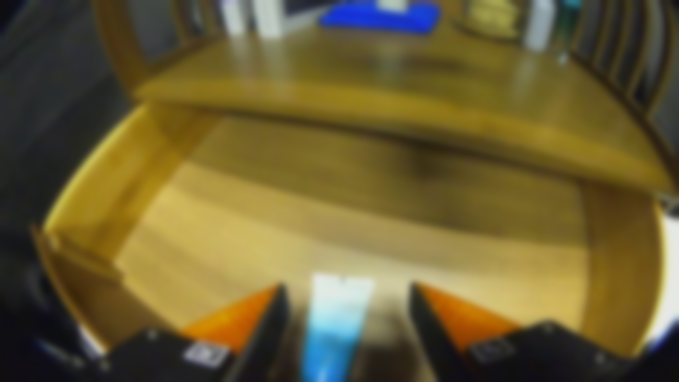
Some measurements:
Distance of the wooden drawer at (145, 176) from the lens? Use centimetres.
23.9
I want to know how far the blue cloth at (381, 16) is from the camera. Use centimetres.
24.6
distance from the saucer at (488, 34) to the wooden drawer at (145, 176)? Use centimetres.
45.2
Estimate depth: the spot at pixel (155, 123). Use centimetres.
23.2
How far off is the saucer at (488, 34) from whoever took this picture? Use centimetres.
22.9
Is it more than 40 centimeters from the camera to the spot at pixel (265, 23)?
No.
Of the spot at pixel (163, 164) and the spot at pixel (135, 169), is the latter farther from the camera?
No.
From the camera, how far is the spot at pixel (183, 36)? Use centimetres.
23.3
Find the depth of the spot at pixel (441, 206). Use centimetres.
22.9
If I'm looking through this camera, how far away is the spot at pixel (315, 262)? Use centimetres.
20.8
